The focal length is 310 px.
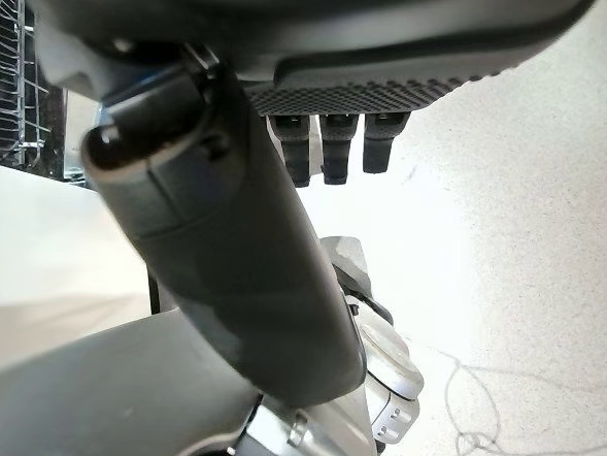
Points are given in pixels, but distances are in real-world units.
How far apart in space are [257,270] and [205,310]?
16 mm

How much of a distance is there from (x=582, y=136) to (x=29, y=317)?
1.001 m

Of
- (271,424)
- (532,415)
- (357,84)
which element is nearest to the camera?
(357,84)

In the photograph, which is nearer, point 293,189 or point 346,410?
point 293,189

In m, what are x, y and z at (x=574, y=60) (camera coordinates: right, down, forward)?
(0.576, -0.356, 0.664)

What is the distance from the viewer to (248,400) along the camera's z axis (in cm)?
8.9

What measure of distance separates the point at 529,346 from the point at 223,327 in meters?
0.704

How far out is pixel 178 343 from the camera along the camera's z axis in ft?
0.300

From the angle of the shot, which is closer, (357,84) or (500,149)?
(357,84)

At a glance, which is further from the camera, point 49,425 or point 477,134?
point 477,134

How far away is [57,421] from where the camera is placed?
0.065 meters

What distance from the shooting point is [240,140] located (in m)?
0.055

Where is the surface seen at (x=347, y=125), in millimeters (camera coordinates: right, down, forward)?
(21, -48, 148)

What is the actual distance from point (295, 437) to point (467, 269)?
0.629 meters

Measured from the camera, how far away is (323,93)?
3.02 inches

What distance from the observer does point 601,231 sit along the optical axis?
586mm

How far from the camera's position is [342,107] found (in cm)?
8.8

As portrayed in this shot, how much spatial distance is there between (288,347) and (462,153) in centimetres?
71.1

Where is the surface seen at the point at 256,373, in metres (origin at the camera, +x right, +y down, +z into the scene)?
(-0.013, 0.040, 0.086)

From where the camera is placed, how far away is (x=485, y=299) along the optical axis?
0.609m

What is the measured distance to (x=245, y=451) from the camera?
0.268 feet

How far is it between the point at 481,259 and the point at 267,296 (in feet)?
2.172

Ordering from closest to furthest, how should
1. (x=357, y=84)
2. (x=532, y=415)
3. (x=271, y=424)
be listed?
(x=357, y=84)
(x=271, y=424)
(x=532, y=415)
